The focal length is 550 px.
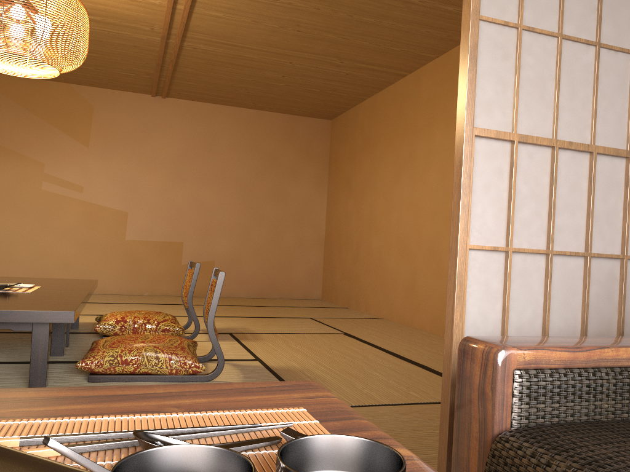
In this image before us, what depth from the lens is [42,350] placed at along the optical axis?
7.82 ft

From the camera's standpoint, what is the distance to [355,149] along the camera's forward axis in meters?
6.71

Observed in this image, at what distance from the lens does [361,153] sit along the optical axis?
6522 millimetres

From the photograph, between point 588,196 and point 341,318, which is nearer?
point 588,196

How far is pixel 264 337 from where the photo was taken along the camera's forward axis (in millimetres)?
4122

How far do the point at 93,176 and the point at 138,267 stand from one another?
48.2 inches

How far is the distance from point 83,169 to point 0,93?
121cm

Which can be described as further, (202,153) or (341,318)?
(202,153)

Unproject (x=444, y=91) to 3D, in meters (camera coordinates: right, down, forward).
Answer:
(1.15, -1.38, 4.84)

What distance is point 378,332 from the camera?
4.68 meters

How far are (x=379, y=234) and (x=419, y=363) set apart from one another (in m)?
2.64

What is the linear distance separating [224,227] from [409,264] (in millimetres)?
2823

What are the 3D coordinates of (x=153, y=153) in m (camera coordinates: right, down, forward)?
(-2.02, -1.17, 6.81)

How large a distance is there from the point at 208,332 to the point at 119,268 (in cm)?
445

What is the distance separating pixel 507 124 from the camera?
2910 millimetres

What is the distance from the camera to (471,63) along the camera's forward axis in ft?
4.51

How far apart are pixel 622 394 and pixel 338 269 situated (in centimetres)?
601

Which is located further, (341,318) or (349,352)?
(341,318)

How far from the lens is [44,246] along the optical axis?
6.43m

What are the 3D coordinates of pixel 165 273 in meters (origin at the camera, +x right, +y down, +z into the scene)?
(-1.88, 0.34, 6.88)

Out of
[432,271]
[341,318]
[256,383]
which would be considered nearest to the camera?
[256,383]

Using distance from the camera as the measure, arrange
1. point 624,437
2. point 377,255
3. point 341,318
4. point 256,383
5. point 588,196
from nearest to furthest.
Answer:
point 256,383, point 624,437, point 588,196, point 341,318, point 377,255

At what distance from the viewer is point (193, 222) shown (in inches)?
275
